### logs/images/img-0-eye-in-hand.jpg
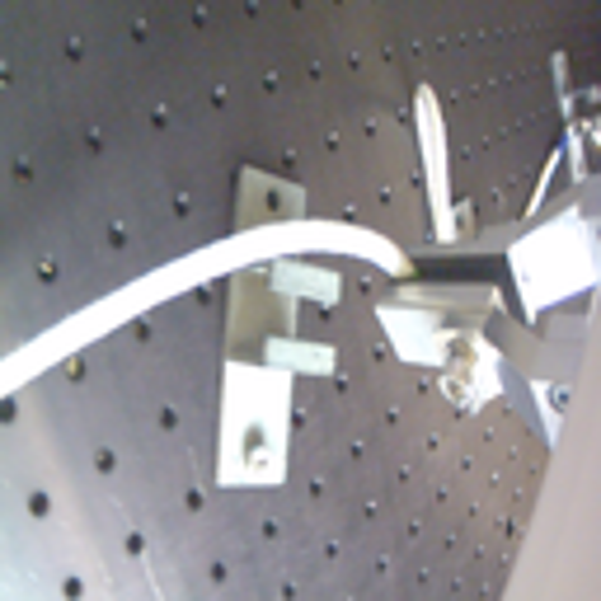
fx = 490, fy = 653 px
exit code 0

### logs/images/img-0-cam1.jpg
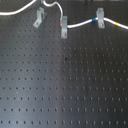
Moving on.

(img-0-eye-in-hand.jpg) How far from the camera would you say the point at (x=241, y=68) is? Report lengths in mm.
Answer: 183 millimeters
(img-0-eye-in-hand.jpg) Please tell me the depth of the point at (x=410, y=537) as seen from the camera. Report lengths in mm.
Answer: 238 millimeters
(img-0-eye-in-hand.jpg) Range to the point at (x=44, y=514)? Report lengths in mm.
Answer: 139 millimeters
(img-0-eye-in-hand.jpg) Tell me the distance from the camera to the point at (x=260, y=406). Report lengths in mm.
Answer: 183 millimeters
